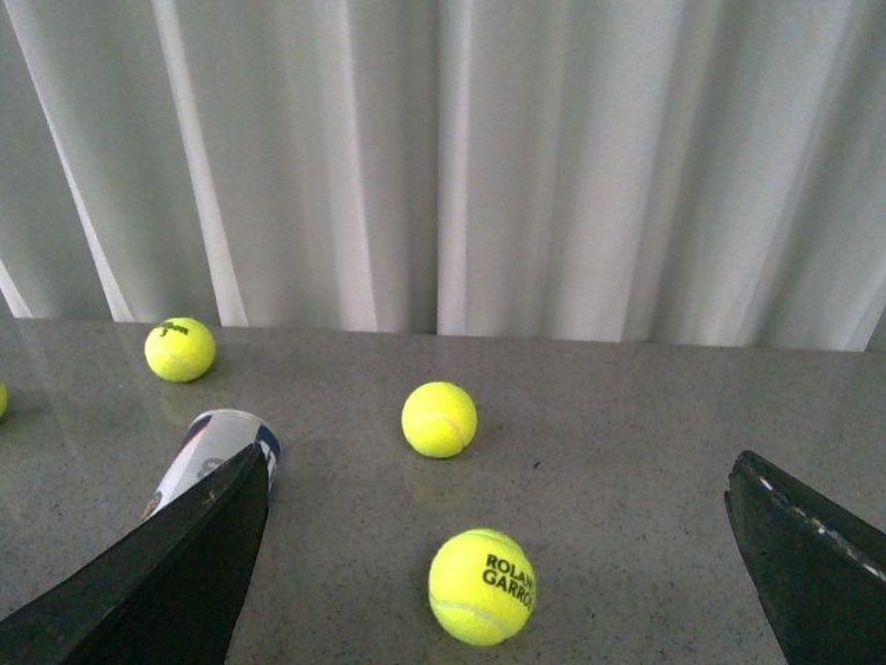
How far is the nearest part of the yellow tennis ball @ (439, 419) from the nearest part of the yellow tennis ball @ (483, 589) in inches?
4.9 inches
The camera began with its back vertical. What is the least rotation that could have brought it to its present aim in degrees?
30 degrees
